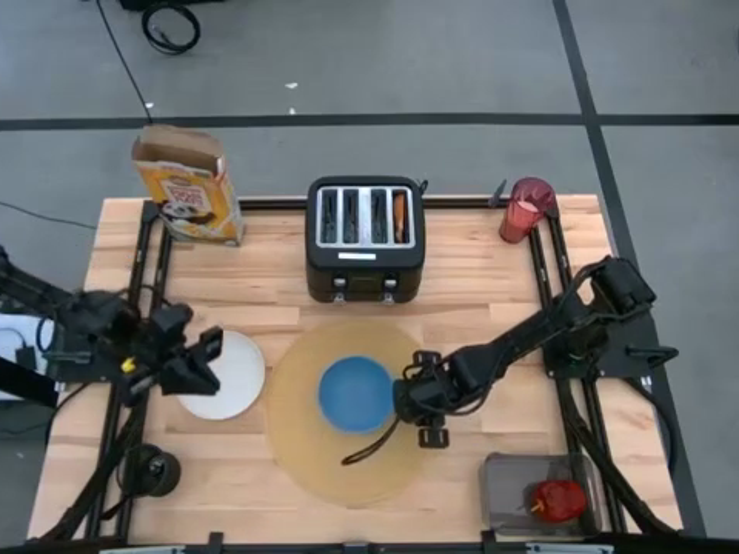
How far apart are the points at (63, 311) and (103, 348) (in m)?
0.145
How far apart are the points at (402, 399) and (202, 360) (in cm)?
32.6
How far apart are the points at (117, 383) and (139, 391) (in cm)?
4.9
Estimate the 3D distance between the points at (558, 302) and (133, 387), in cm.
59.1
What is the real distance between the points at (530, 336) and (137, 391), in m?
0.564
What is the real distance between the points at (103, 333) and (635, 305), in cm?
73.9
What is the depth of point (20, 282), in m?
0.766
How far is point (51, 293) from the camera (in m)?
0.771
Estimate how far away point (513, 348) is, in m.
0.725
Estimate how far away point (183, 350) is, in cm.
73.0
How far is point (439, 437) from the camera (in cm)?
88.9
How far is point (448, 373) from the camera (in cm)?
83.5
